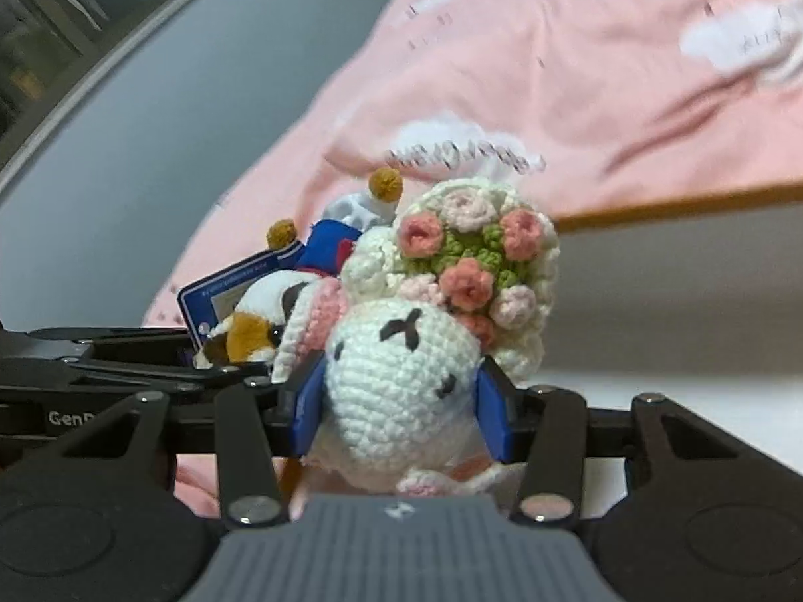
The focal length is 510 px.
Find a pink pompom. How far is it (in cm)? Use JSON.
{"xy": [522, 230], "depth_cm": 14.3}
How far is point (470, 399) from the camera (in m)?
0.123
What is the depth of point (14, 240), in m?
1.045
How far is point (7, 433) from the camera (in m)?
0.104
